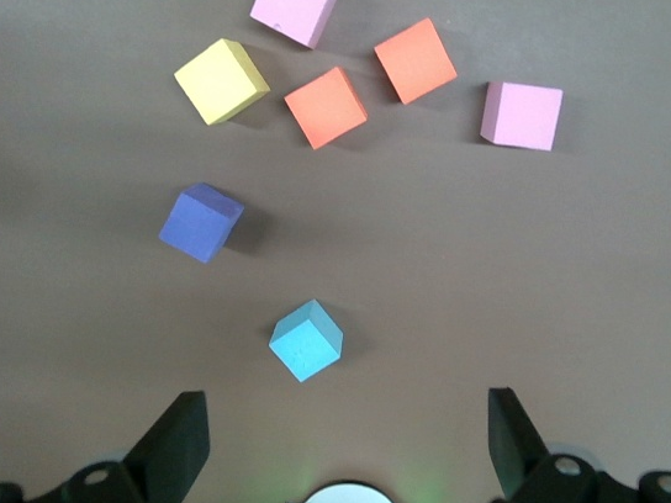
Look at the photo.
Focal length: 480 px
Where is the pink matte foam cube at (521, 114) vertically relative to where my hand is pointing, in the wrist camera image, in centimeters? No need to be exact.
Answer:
Up 13 cm.
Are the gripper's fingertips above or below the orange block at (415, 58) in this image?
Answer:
Below.
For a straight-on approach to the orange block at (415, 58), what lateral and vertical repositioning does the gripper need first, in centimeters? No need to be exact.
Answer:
Right 5 cm, up 18 cm.
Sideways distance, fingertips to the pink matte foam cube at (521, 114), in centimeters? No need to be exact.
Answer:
Right 15 cm.
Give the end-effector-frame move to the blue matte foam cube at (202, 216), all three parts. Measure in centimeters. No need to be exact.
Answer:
Left 17 cm, up 3 cm, forward 35 cm.
